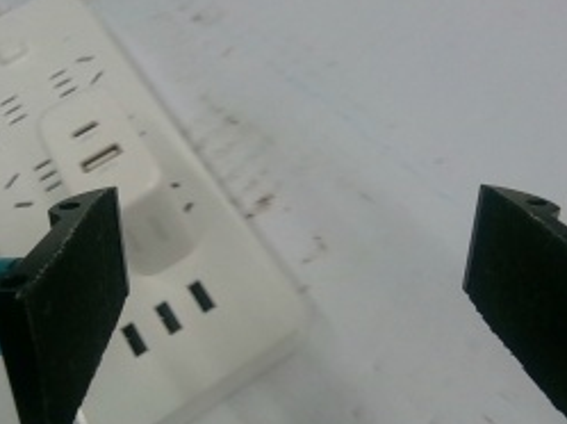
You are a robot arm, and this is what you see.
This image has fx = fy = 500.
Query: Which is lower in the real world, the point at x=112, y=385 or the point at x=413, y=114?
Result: the point at x=413, y=114
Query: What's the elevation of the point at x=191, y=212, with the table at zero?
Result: 3.0 centimeters
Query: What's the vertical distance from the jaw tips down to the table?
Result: 9.3 centimeters
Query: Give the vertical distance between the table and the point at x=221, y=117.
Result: 0.0 centimeters
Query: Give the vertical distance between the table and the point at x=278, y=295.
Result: 3.0 centimeters
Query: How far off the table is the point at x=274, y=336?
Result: 3.0 centimeters
